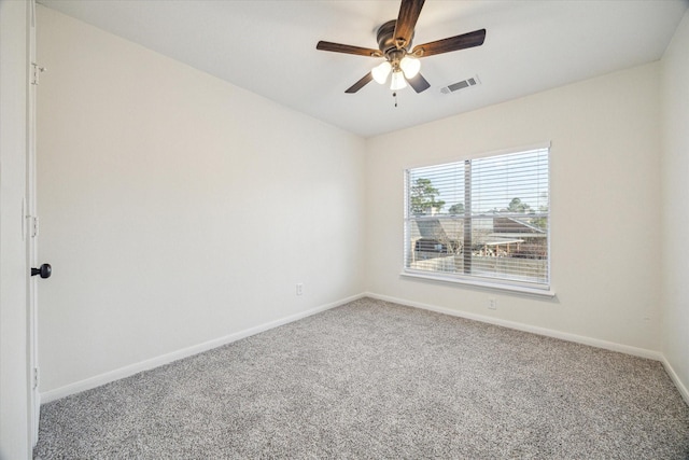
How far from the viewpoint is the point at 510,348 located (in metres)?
2.61

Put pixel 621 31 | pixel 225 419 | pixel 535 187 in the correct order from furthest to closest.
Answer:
pixel 535 187, pixel 621 31, pixel 225 419

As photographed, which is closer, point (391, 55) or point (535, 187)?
point (391, 55)

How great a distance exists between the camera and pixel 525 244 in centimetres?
308

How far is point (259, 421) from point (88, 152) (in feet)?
7.13

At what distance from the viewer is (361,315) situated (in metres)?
3.58

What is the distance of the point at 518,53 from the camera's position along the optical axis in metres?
2.26

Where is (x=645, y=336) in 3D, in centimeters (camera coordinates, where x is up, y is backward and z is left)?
(-94, -243, -265)

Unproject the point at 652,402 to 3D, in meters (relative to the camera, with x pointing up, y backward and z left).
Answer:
(-1.13, -1.82, -2.03)

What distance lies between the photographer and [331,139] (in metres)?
3.89

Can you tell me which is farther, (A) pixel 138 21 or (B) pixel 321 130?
(B) pixel 321 130

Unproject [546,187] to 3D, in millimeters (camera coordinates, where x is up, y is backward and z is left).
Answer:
(446, -2941, -2146)

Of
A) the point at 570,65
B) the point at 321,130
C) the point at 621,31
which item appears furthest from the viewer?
the point at 321,130

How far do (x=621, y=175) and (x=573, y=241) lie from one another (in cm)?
71

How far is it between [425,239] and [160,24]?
3533 mm

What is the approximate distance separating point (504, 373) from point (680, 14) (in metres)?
2.78

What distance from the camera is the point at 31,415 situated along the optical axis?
1308 millimetres

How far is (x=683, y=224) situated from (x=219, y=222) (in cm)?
369

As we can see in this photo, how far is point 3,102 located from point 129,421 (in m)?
1.73

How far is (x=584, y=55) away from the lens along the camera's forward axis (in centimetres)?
229

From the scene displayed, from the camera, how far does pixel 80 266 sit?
6.35ft

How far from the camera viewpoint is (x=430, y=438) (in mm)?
1518
